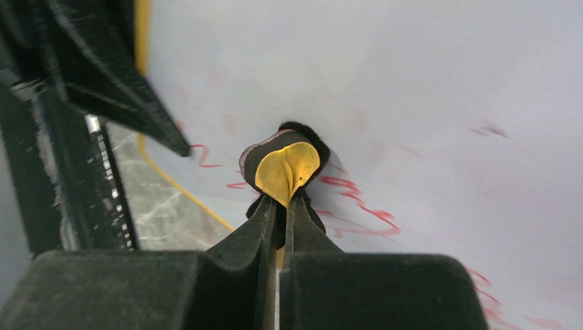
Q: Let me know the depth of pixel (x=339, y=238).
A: The camera is 0.180 meters from pixel (x=339, y=238).
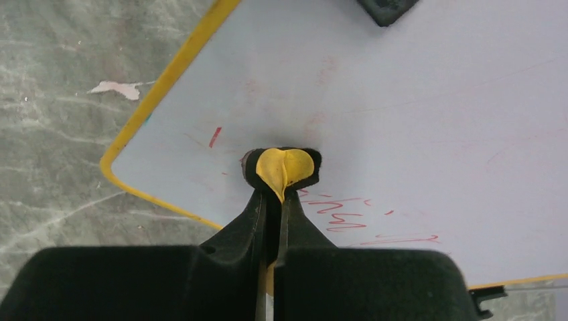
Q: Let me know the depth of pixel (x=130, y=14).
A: The camera is 0.220 meters from pixel (x=130, y=14).
